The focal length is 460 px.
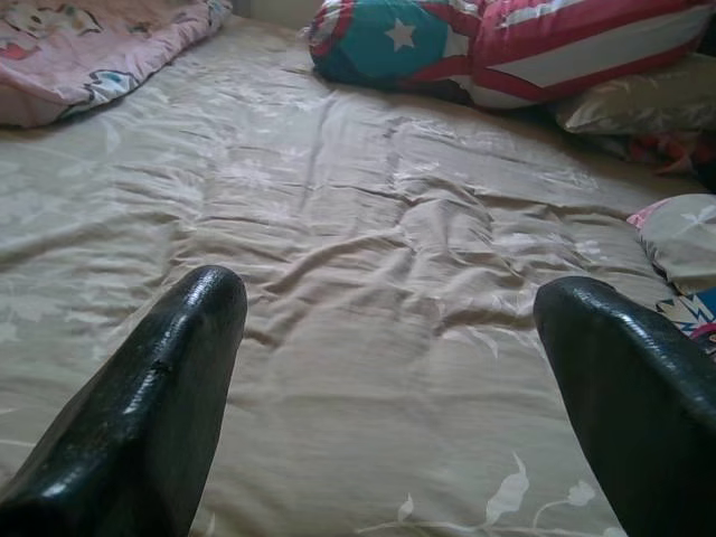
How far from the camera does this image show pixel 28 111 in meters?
0.599

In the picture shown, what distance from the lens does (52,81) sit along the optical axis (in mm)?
700

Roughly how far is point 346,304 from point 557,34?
2.701ft

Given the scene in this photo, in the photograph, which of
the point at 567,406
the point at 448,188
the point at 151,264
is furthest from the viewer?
the point at 448,188

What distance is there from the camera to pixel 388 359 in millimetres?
438

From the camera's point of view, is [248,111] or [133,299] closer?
[133,299]

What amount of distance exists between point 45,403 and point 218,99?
2.206 ft

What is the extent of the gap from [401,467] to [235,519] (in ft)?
0.418

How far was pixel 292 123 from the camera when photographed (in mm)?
841

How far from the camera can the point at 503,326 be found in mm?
512

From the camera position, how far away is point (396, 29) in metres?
1.012

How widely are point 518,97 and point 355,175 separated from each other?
55.4cm

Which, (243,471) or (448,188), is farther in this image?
(448,188)

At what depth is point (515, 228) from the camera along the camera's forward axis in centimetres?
71.4

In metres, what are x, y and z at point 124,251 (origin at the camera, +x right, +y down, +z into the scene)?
(-0.250, -0.019, 0.477)

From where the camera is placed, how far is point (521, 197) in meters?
0.800

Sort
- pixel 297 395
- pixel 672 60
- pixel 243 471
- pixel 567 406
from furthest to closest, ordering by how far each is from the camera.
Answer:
pixel 672 60 → pixel 297 395 → pixel 243 471 → pixel 567 406

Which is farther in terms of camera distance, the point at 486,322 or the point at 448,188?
the point at 448,188

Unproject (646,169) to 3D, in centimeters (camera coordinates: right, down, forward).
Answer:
(66.3, -23.1, 102.7)

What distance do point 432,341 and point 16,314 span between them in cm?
38.3

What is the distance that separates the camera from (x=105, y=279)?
1.446 feet

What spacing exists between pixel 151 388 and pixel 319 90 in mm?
1036

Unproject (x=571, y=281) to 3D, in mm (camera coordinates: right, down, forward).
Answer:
(44, 3, 93)
